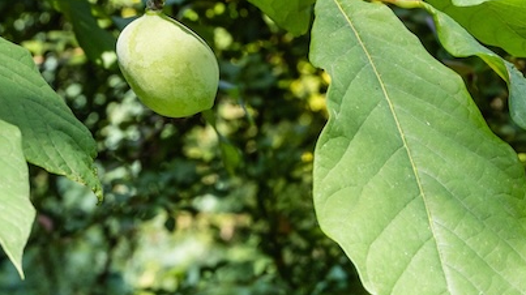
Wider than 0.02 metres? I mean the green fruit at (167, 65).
Yes.
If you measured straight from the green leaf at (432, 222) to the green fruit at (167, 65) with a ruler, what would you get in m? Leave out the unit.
0.203
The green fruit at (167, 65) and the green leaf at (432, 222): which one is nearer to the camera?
green leaf
